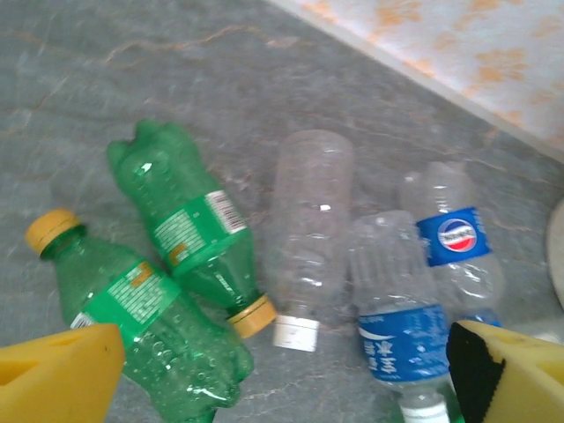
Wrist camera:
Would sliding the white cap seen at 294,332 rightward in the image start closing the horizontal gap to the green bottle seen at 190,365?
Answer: No.
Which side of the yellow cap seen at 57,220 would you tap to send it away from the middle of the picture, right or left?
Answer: Right.
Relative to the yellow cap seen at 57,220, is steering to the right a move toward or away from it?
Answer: Away from.
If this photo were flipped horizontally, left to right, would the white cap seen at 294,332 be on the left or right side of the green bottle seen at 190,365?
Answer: Left.
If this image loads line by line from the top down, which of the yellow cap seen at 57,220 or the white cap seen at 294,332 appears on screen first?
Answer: The yellow cap.
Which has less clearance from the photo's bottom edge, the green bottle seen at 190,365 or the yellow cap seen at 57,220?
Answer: The green bottle.
